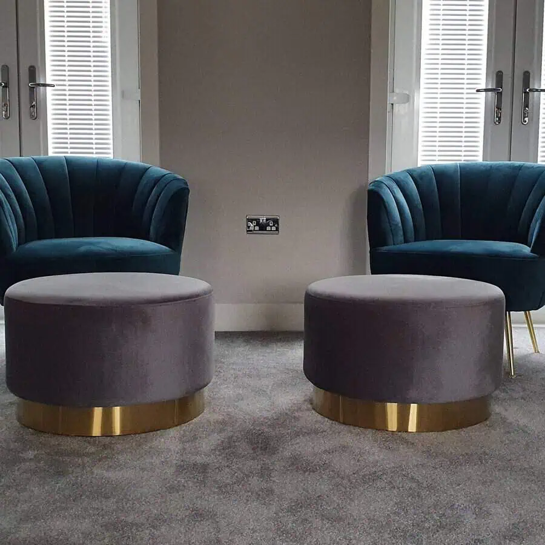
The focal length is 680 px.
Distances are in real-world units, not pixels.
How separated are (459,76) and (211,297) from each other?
7.59 feet

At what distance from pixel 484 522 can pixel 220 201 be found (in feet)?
7.79

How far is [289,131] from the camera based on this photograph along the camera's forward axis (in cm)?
344

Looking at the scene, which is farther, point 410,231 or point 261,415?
point 410,231

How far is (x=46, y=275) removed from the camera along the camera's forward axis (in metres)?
2.62

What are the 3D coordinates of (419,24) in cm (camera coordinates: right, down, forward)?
(78, -132, 362)

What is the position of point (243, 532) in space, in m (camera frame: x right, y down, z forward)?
(-0.05, 0.50, 1.30)

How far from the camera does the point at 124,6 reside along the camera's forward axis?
3543mm

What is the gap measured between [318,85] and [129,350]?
2.10 meters

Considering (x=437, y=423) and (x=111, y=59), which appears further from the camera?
(x=111, y=59)

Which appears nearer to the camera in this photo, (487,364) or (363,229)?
(487,364)

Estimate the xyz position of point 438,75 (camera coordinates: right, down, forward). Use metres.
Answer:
(0.89, -1.05, 3.65)

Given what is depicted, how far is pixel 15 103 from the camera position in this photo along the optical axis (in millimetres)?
3578

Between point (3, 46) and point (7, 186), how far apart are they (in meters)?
1.04

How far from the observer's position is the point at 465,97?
3.66 m

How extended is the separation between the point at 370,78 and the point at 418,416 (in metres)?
2.06

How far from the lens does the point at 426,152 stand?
12.1 feet

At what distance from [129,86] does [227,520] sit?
2.78 meters

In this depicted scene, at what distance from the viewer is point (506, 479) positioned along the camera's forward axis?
1561 millimetres

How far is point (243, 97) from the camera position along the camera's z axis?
11.2 feet

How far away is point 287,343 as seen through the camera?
10.3 feet
